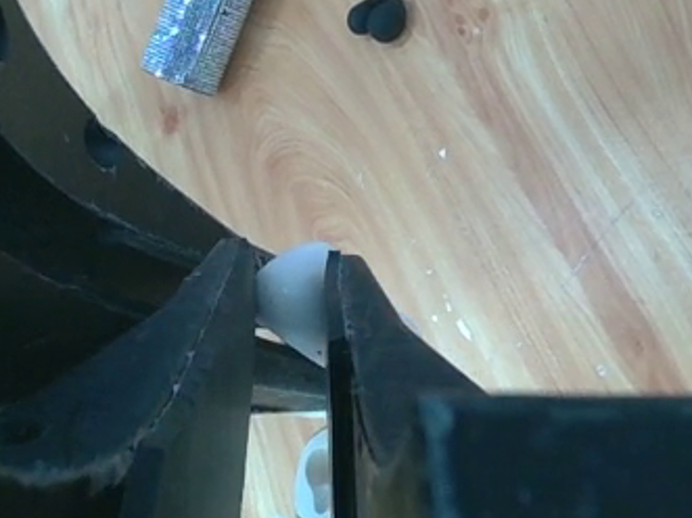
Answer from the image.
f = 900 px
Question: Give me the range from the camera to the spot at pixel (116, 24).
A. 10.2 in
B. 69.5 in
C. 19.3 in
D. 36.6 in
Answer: C

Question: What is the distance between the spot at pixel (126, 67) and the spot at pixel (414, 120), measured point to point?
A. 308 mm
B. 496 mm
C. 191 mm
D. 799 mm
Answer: C

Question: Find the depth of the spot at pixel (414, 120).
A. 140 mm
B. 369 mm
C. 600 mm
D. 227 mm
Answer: B

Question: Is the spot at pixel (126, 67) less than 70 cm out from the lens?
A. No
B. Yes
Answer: B

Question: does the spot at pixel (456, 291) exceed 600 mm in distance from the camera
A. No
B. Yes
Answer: A

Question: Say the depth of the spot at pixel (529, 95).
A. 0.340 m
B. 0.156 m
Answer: A

